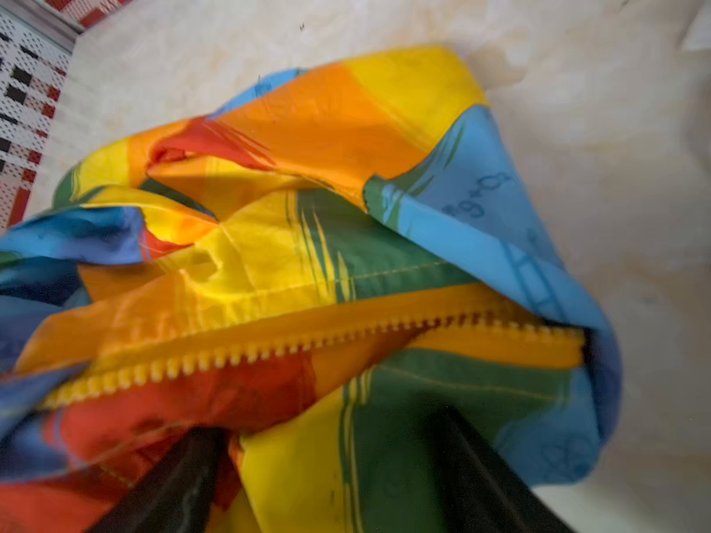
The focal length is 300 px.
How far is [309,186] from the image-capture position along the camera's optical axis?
105 millimetres

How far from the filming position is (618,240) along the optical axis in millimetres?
123

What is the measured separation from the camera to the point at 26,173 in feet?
1.494

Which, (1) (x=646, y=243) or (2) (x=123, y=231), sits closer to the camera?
(1) (x=646, y=243)

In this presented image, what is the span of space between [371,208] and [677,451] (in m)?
0.125

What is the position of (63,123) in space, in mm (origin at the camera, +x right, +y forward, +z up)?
(-423, 396, 193)

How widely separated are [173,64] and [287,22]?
0.502 ft

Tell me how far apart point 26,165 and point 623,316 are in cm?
75.1

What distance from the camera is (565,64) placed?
0.141m

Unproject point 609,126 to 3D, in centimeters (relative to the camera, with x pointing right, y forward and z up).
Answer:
(10.4, 13.0, 5.4)

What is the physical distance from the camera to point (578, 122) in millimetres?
135

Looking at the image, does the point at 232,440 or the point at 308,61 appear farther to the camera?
the point at 308,61

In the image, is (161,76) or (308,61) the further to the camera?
(161,76)

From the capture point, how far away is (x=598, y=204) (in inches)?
5.01

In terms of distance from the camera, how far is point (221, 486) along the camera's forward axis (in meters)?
0.078

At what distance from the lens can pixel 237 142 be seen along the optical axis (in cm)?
12.0

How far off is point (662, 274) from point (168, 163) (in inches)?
8.21
